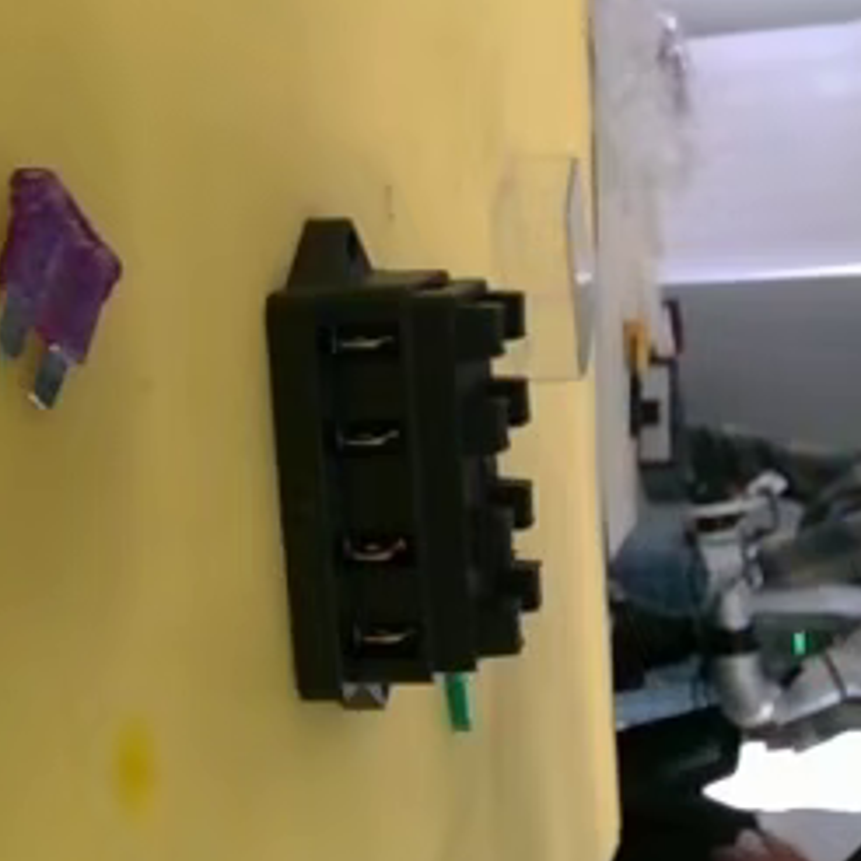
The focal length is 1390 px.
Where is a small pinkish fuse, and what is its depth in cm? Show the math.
Location: (57, 271)
Edge pixels: (33, 401), (71, 198)
Apparent span = sqrt((71 - 33)^2 + (401 - 198)^2) = 207 px
Physical span ≈ 2.1 cm
Distance from the camera = focal length * physical span / apparent span = 1390 * 2.1 / 207 = 14.1 cm
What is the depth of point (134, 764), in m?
0.155
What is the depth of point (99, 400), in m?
0.154
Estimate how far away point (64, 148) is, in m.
0.149
